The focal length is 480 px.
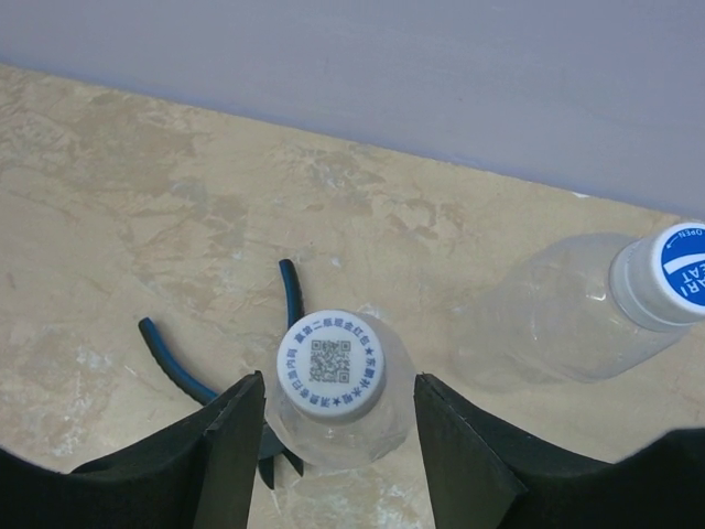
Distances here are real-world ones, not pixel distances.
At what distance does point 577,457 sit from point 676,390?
0.324m

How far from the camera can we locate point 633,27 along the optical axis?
0.838 ft

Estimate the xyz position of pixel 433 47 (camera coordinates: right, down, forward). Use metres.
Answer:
(0.051, -0.137, 0.304)

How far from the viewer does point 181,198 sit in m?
0.387

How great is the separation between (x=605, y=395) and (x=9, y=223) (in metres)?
0.472

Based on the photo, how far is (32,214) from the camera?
1.254ft

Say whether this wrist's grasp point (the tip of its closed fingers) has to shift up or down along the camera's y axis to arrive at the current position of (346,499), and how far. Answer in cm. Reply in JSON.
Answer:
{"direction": "down", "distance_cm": 11.6}

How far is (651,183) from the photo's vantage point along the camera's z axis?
363mm

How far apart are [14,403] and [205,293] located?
152mm

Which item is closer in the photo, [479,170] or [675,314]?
[675,314]

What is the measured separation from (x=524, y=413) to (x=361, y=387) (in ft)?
0.806

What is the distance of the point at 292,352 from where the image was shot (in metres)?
0.128

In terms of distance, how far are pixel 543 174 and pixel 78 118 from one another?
39.9 cm

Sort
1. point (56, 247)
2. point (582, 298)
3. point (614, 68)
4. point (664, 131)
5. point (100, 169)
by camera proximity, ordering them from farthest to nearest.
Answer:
point (100, 169), point (56, 247), point (664, 131), point (614, 68), point (582, 298)

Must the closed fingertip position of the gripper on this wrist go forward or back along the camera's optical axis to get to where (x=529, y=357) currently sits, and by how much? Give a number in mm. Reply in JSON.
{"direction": "forward", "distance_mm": 75}

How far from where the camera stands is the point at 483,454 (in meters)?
0.078

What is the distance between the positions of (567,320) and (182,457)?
6.23 inches

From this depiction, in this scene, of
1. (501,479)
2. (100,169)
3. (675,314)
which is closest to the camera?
(501,479)

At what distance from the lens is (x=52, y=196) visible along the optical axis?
1.273 feet

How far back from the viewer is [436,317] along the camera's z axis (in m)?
0.352

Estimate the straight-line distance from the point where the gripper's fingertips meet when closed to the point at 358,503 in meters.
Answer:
0.201

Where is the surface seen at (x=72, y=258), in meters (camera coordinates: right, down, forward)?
(-0.219, -0.005, 0.368)

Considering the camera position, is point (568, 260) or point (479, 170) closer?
point (568, 260)

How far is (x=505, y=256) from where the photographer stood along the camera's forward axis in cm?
36.9

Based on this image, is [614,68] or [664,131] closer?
[614,68]

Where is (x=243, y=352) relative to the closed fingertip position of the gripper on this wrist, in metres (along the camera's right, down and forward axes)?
(-0.074, 0.025, 0.197)

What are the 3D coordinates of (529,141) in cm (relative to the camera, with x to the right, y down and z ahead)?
(13.1, -9.1, 35.7)
